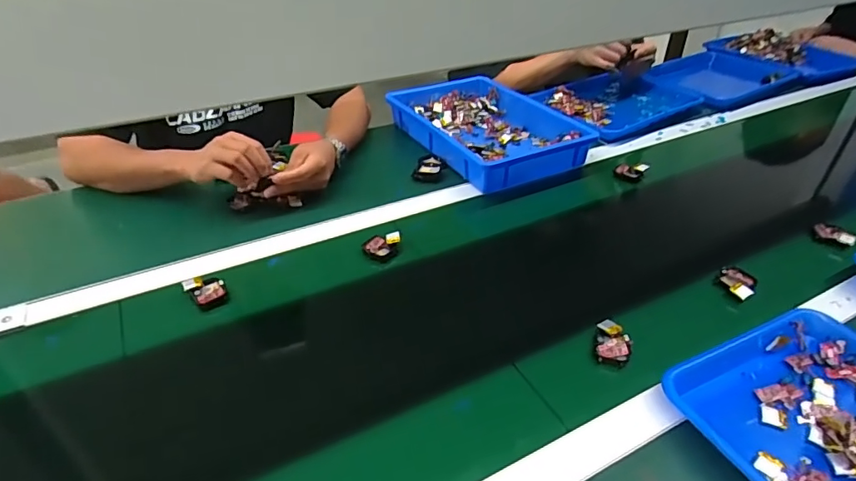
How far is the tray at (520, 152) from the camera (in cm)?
97.4
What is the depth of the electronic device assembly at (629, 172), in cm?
87.0
